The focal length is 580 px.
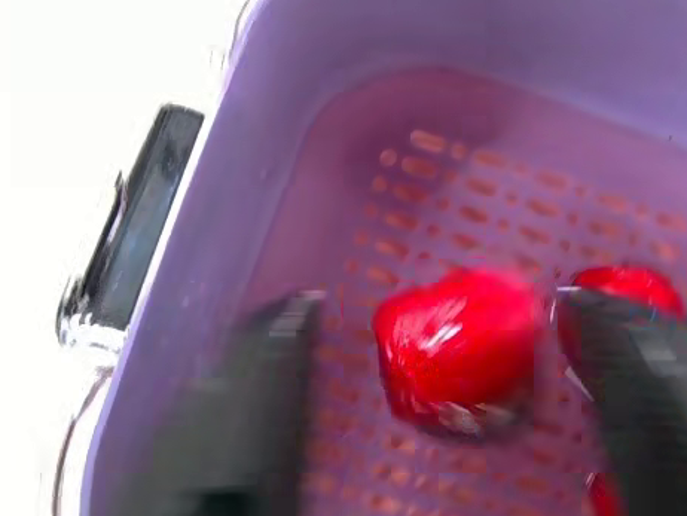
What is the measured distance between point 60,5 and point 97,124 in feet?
0.123

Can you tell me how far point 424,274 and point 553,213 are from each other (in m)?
0.039

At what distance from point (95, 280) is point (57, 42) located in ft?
0.355

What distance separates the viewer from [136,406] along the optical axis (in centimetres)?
9.4

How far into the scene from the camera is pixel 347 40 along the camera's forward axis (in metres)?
0.139

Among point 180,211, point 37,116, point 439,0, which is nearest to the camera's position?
point 180,211

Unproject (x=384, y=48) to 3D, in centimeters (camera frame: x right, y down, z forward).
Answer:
(1.0, -5.3, 14.6)

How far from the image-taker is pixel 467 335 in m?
0.105

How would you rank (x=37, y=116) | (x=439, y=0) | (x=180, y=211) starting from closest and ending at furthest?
1. (x=180, y=211)
2. (x=439, y=0)
3. (x=37, y=116)

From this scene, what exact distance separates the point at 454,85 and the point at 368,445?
0.097 m

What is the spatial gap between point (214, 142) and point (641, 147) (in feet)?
0.375

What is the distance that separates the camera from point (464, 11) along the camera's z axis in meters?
0.128

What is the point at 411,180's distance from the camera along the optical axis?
0.155 metres

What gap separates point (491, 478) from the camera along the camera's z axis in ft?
0.481

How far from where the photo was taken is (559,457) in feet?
0.480

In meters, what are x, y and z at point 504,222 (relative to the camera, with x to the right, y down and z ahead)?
(0.043, -0.010, 0.153)

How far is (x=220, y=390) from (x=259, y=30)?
6.3 cm

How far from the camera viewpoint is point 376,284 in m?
0.153

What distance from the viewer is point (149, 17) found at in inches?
6.93

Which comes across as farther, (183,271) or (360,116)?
(360,116)

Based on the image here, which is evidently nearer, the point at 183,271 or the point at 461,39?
the point at 183,271

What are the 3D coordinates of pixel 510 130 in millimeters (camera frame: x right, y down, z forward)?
(45, -34, 153)
